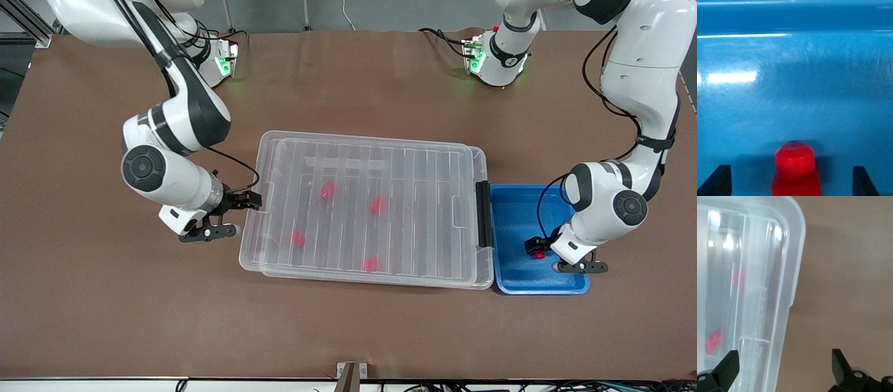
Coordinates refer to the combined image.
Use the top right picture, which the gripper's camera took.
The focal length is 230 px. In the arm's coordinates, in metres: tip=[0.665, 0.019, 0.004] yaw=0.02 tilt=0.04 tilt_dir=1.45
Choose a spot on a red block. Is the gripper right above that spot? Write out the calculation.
Red block: at (797, 186)
Going straight down, the gripper lands at: (791, 181)
Offset right in the picture ≈ 0.005 m
Offset up in the picture ≈ 0.007 m (measured parallel to the ground, though from here the point appears below the landing spot)
Picture right, in the arm's axes = (cos(yaw), sin(yaw)) = (cos(0.02), sin(0.02)) = (1.000, 0.020)
Picture up, in the arm's axes = (-sin(yaw), cos(yaw)) = (-0.020, 1.000)
Move = offset right * picture right + offset up * picture up = 0.005 * (1.000, 0.020) + 0.007 * (-0.020, 1.000) = (0.005, 0.007) m
Target = tip + move = (0.665, 0.019) + (0.005, 0.007) = (0.670, 0.026) m
Length of the move = sqrt(0.005^2 + 0.007^2) = 0.009 m
Lined up (within 0.02 m)? 0.009 < 0.02, so yes
